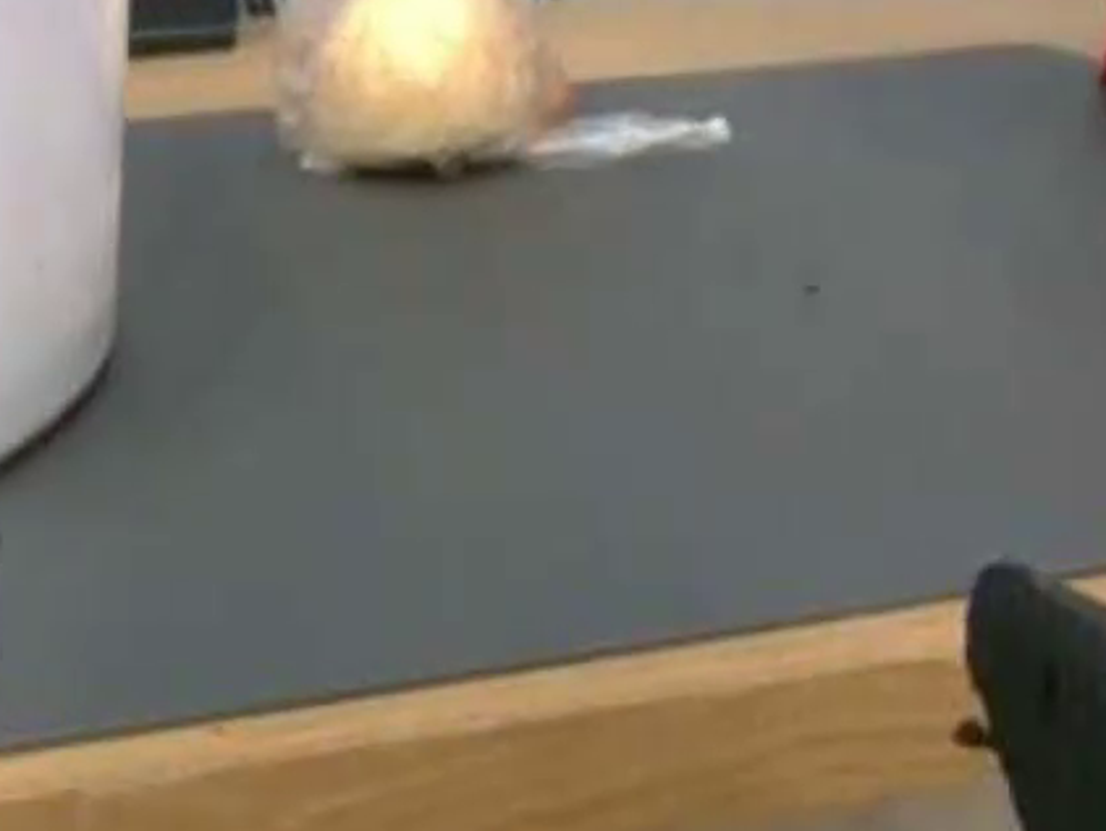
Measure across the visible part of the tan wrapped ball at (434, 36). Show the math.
Physical span: about 9.6 cm
Opposite edges: (270, 46), (537, 30)
Apparent span = sqrt((537 - 270)^2 + (46 - 30)^2) = 267 px
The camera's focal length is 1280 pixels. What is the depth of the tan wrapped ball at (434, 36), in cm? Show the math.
Depth = focal length * physical span / apparent span = 1280 * 9.6 / 267 = 46.0 cm
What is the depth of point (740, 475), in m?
0.277
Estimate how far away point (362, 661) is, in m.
0.230
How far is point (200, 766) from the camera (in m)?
0.216
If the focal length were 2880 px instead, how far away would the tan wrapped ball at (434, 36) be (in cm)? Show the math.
Depth = focal length * physical span / apparent span = 2880 * 9.6 / 267 = 103.6 cm
